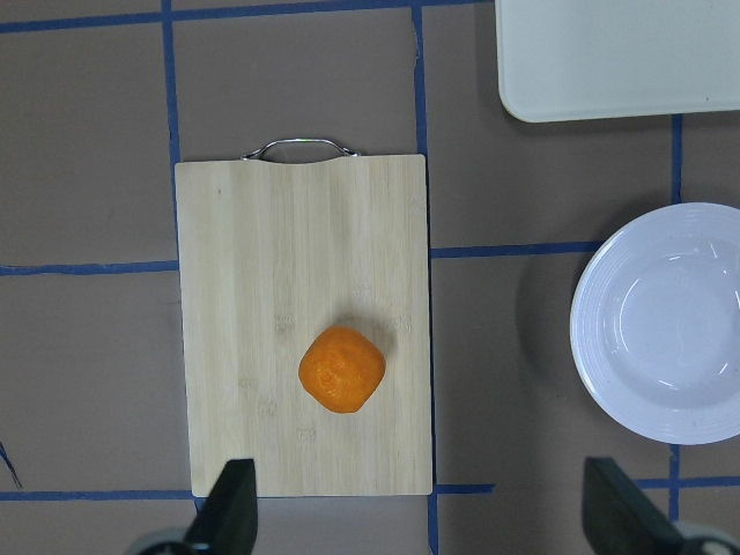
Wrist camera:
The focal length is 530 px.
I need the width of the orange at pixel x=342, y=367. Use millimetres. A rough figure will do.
around 69 millimeters
